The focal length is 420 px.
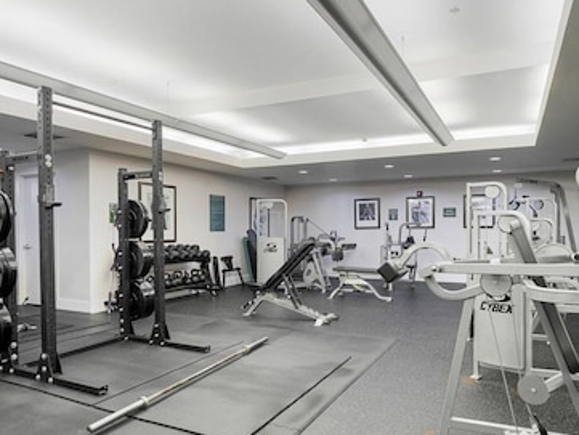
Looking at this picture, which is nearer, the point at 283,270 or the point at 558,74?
the point at 558,74

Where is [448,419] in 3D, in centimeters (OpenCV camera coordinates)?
(89, 113, 228)

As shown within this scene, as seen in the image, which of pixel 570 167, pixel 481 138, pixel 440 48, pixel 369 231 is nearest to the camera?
pixel 440 48

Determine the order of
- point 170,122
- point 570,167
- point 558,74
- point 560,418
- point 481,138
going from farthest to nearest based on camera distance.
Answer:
point 570,167 → point 481,138 → point 170,122 → point 558,74 → point 560,418

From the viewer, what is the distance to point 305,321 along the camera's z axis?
560 centimetres

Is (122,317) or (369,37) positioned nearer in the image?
(369,37)

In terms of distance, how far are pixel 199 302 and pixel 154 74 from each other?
4038 millimetres

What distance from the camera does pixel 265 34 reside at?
3779 millimetres

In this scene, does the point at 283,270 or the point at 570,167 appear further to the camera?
the point at 570,167

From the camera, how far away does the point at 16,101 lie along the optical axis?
4.59 metres

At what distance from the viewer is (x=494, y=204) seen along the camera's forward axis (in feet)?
16.3

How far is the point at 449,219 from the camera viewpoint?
974 cm

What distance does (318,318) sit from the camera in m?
5.46

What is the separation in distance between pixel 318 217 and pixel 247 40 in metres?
7.56

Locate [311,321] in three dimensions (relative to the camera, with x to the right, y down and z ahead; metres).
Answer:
(0.31, 1.40, 5.58)

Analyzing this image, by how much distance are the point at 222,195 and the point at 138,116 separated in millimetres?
4387

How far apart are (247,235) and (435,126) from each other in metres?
5.84

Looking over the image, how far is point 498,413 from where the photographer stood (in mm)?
2736

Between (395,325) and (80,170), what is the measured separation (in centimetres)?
507

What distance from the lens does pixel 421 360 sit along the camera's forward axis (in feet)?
12.5

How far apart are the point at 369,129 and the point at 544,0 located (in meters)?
3.63

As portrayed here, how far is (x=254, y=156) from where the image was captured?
8.24 m

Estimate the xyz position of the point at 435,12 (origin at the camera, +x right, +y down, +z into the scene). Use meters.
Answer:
(1.17, -1.63, 3.38)
